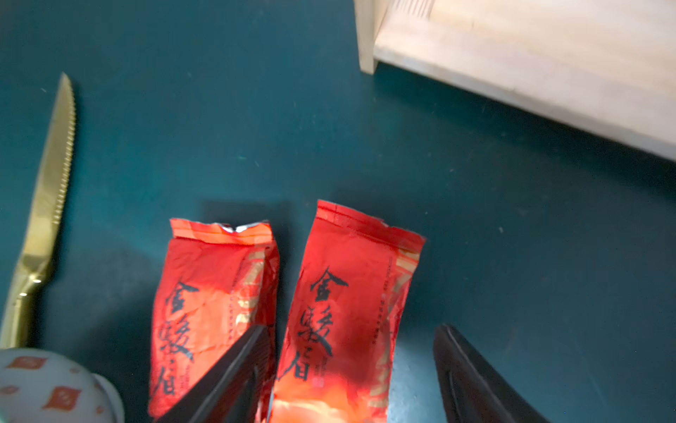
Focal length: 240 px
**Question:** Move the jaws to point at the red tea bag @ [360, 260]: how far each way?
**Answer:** 6 mm to the right, 17 mm up

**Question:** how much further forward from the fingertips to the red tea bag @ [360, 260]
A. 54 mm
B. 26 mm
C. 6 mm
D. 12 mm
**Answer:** B.

